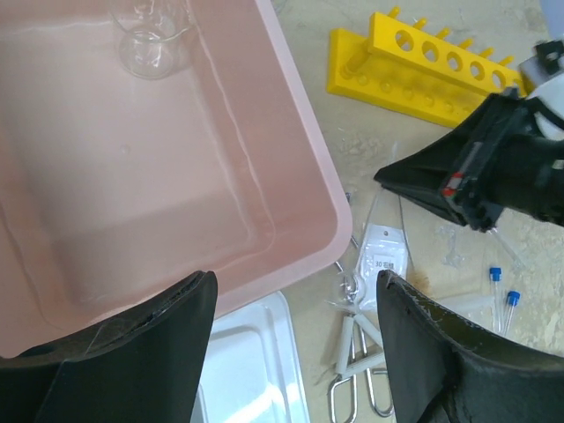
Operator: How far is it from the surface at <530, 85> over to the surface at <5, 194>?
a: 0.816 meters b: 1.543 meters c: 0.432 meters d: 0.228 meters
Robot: c: 0.432 meters
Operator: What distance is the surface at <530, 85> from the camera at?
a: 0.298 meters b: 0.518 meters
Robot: a: 0.298 meters
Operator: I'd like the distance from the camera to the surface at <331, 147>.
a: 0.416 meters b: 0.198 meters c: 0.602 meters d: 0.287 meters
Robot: a: 0.416 meters
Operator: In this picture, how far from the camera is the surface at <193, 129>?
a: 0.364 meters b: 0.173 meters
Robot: a: 0.364 meters
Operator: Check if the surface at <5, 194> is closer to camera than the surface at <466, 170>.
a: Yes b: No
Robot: b: No
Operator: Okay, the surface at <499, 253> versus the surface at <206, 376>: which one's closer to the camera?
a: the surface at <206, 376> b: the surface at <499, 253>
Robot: a: the surface at <206, 376>
